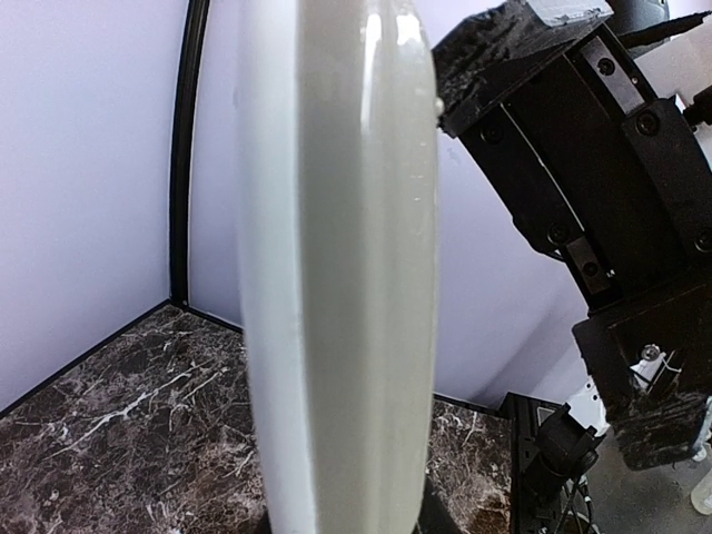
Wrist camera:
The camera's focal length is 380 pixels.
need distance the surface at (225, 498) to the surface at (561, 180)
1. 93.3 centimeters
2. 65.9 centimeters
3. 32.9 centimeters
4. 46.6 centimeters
4

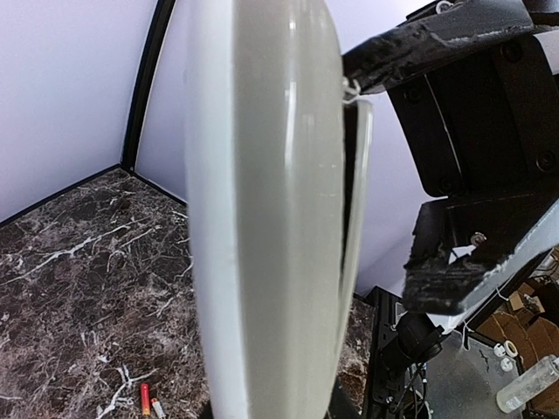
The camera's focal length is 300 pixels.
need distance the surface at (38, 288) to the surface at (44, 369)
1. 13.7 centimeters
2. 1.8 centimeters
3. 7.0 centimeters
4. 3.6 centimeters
1

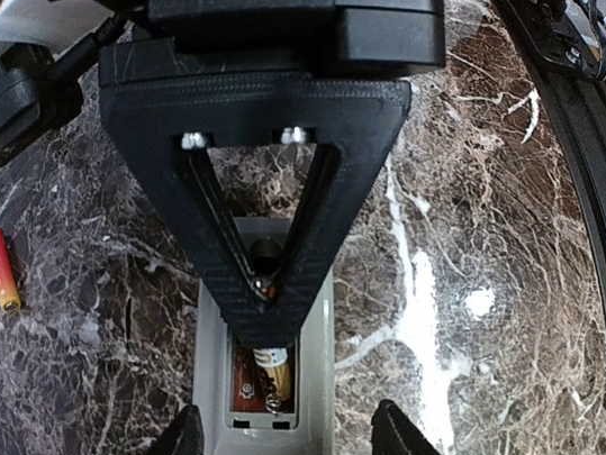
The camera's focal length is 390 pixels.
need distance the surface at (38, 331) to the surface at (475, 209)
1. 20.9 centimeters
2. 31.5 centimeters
1

